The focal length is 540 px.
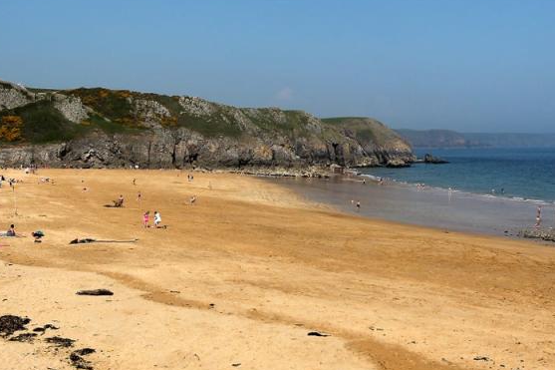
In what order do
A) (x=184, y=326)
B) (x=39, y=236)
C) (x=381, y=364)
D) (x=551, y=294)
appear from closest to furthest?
(x=381, y=364), (x=184, y=326), (x=551, y=294), (x=39, y=236)

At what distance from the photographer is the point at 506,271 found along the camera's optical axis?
25.7 metres

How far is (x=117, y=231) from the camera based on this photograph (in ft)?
104

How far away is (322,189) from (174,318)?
5541cm

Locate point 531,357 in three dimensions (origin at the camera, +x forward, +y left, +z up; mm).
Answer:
(13489, -6361, -4303)

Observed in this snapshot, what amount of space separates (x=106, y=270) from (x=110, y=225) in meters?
12.6

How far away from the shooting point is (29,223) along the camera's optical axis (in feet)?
105

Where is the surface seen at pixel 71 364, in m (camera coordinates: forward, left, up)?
(12.83, 4.53, -3.95)

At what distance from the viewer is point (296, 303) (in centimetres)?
1803

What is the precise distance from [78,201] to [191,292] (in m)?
27.8

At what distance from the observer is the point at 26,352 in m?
13.5

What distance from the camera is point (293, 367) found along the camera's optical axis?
12727mm

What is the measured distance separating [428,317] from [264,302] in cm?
522

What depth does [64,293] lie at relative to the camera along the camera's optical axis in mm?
17940

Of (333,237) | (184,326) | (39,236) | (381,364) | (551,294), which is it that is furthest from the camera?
(333,237)

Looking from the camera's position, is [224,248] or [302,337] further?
[224,248]

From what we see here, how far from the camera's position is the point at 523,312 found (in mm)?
18163

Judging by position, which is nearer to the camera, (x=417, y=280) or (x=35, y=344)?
(x=35, y=344)

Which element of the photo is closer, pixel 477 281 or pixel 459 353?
pixel 459 353

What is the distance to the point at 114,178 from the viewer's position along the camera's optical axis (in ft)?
221

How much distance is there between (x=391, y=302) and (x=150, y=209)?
2786 centimetres

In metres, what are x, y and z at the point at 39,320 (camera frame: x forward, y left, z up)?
(15.58, 6.37, -3.62)

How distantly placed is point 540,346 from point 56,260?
18183 millimetres
